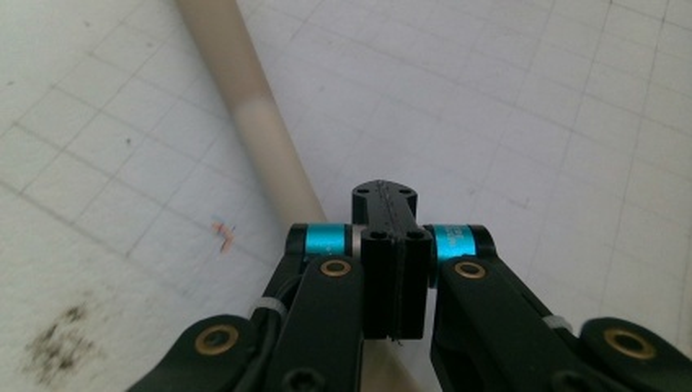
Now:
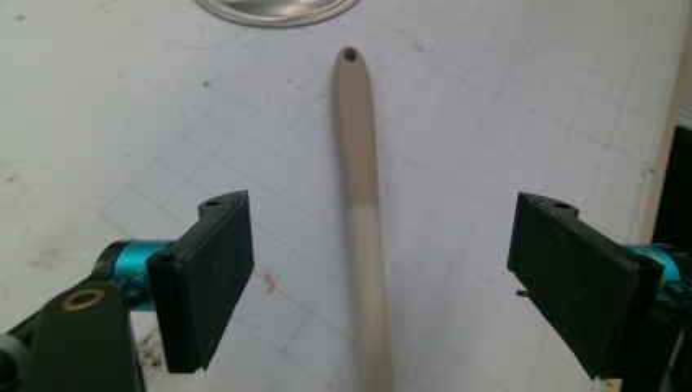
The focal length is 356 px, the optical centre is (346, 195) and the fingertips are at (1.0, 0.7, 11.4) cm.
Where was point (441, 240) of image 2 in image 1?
[456, 159]
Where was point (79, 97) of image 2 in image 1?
out of view
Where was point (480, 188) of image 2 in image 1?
[502, 88]
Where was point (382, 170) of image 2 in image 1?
[368, 75]
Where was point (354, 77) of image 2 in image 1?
out of view
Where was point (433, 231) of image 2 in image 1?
[444, 147]
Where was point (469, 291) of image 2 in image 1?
[499, 222]
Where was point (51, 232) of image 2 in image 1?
out of view
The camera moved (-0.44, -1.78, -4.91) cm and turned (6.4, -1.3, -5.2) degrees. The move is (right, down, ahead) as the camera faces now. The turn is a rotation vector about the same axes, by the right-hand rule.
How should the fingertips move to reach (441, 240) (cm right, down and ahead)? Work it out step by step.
Same point in image 1: (456, 159)
Lens distortion: small
Without the rotation = (456, 159) rotated by (-6.4, 1.3, 5.2) degrees = (466, 209)
Shift in y = 209 − 240 = -31 px
Pixels from centre = 209 − 195 = 14 px
Depth = (focal length × move down − pixels from centre × move ahead) ÷ shift = (356 × (-1.78) − 14 × (-4.91)) ÷ (-31) = (-633.68 − (-68.74)) ÷ (-31) = -564.94 ÷ (-31) = 18.2 cm
Right of the camera = (x − centre x) × depth ÷ focal length = (441 − 346) × 18.2 ÷ 356 = 4.9 cm
Down from the camera = (y − centre y) × depth ÷ focal length = (240 − 195) × 18.2 ÷ 356 = 2.3 cm
From the fingertips = (right, down, depth) − fingertips = (4.9, 2.3, 18.2) − (1.0, 0.7, 11.4) = (3.9, 1.6, 6.8) cm
Between the fingers? no
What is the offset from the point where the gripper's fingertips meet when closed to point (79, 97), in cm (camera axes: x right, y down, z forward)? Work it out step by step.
Same point in image 1: out of view, so can't triangulate
Depth by eye ≈ 21.8 cm
Right of the camera ≈ -16.6 cm
Down from the camera ≈ -6.1 cm
From the fingertips = (right, down, depth) − fingertips = (-16.6, -6.1, 21.8) − (1.0, 0.7, 11.4) = (-17.6, -6.8, 10.4) cm
Between the fingers? no
